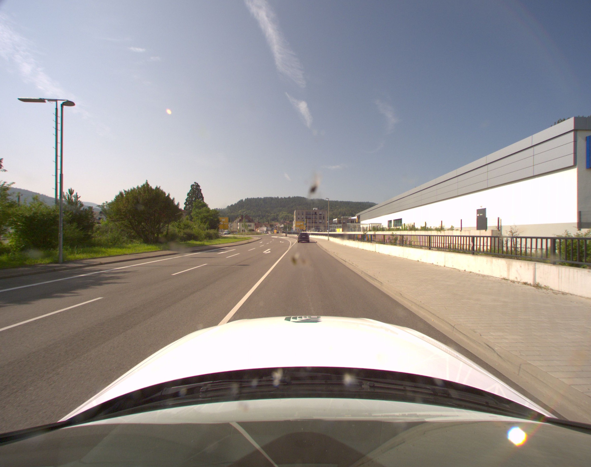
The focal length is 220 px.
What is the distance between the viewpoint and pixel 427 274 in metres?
7.41

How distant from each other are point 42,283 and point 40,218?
920 cm

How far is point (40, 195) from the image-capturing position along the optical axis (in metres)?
16.1

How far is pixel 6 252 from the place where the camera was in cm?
1190

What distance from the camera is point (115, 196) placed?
20.5m

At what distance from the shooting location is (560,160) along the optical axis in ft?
47.5

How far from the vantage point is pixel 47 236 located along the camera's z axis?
1362 cm

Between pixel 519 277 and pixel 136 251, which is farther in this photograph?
pixel 136 251

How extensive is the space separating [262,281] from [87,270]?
9071mm

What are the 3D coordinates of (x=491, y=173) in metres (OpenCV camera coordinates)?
(17.37, -5.21, 20.01)

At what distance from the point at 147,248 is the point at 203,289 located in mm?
15000

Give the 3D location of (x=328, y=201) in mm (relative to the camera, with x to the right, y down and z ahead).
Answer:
(5666, -5829, 42873)

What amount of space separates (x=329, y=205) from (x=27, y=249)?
1472 inches

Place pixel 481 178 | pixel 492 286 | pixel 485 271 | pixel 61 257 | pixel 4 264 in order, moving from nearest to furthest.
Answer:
pixel 492 286 < pixel 485 271 < pixel 4 264 < pixel 61 257 < pixel 481 178

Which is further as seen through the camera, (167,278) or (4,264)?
(4,264)

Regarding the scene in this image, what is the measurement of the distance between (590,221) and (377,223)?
36.0 meters

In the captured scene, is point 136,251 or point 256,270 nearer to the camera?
point 256,270

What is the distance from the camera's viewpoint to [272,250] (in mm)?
20714

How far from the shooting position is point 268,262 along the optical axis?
1196 cm

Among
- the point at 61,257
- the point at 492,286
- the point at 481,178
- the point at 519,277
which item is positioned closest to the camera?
the point at 492,286

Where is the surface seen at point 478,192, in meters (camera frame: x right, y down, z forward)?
(17.72, -3.91, 21.85)

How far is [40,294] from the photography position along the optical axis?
19.6 ft

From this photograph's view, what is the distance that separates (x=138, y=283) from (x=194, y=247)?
16877 mm
